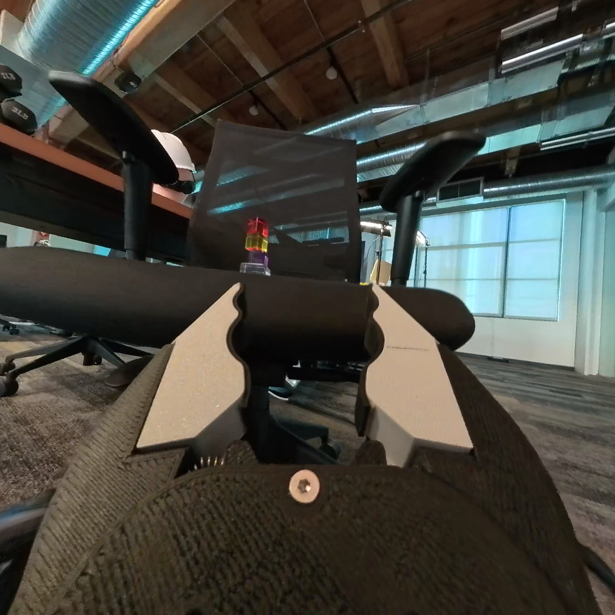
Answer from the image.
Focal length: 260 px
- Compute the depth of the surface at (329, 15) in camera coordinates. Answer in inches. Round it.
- 102 in
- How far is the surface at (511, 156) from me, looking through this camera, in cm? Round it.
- 383 cm
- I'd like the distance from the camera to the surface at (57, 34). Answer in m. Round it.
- 2.20 m
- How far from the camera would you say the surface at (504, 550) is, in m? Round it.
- 0.04 m
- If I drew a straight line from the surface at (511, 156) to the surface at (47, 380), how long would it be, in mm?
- 5620 mm
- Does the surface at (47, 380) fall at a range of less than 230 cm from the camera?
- yes
